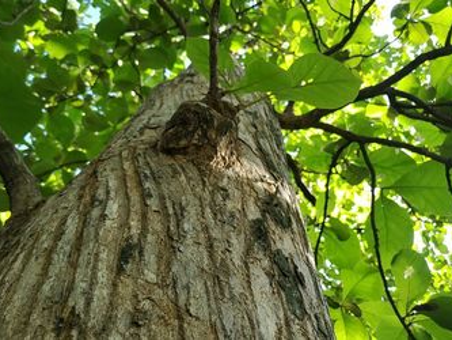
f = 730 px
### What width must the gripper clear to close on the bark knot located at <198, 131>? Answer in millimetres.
about 116 millimetres

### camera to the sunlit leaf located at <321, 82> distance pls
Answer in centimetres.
about 106.1 centimetres

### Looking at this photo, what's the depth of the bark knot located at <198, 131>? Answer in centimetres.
about 105.7 centimetres

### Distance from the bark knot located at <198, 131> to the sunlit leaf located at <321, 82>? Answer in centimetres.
about 19.2 centimetres

